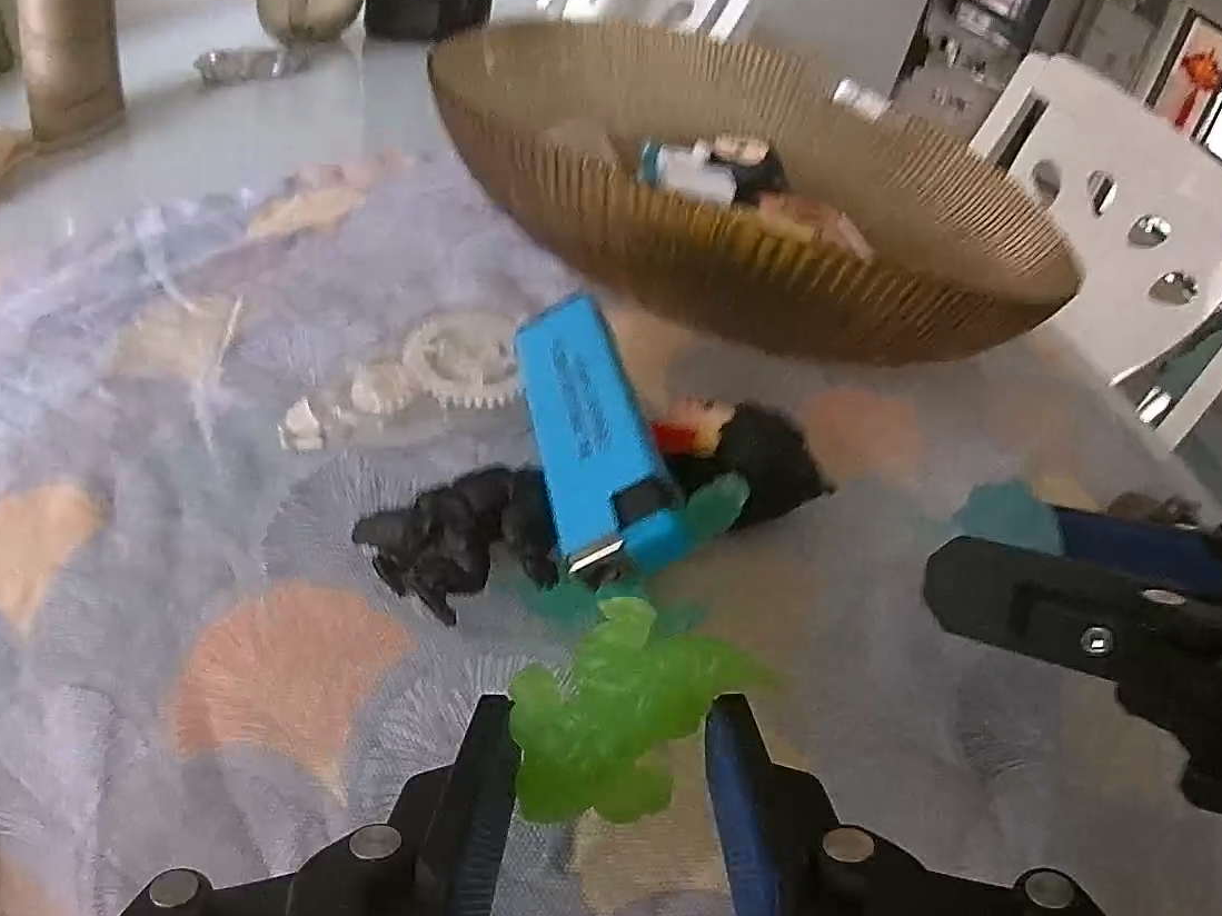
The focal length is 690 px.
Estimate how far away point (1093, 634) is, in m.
0.087
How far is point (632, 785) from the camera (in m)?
0.113
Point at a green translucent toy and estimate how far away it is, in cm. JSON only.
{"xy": [636, 687], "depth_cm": 11.3}
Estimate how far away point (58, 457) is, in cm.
14.9
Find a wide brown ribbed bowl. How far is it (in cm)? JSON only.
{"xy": [970, 266], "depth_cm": 26.1}
